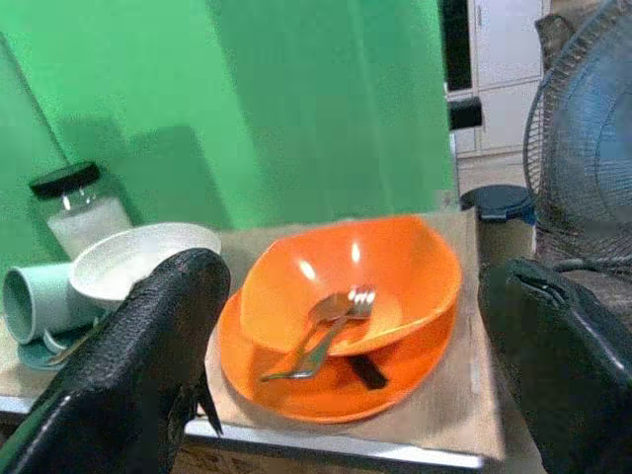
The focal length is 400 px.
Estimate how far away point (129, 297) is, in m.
0.07
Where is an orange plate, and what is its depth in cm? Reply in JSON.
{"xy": [337, 266], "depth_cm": 38.9}
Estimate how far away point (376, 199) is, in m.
0.51
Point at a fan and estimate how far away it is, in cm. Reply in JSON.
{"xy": [578, 135], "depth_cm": 56.7}
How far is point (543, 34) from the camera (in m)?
0.78
